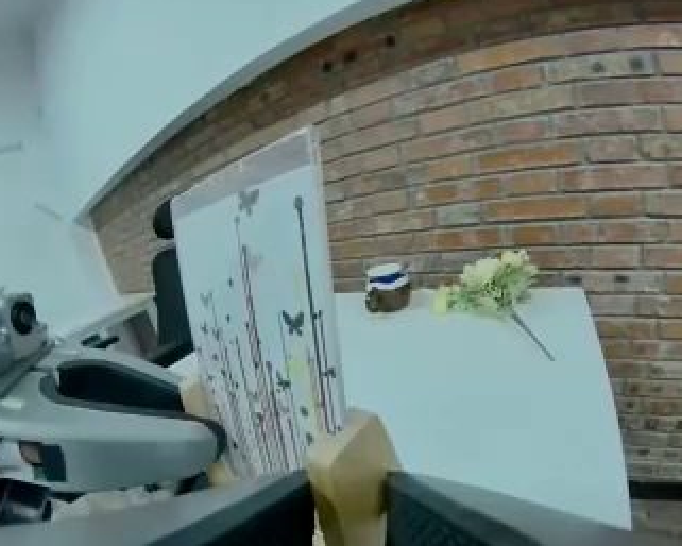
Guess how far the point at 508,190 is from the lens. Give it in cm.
About 68.7 cm.
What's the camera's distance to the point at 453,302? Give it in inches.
About 23.5 in from the camera.
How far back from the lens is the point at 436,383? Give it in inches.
It's about 15.7 in away.
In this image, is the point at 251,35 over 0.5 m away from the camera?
Yes
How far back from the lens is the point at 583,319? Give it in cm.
Approximately 44.9 cm.
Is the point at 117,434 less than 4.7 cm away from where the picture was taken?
No
